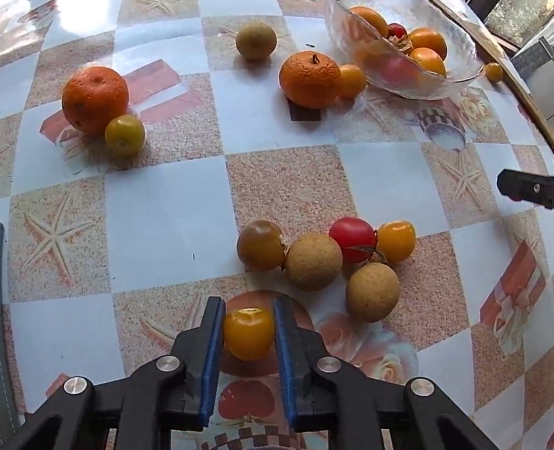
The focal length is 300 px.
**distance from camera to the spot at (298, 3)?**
8 in

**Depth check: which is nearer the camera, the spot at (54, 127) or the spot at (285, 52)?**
The spot at (54, 127)

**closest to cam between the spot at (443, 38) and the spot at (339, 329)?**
The spot at (339, 329)

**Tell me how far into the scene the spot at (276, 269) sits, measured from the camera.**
6 in

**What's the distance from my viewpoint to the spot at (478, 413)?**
6 in

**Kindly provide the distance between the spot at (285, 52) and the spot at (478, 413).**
11 in

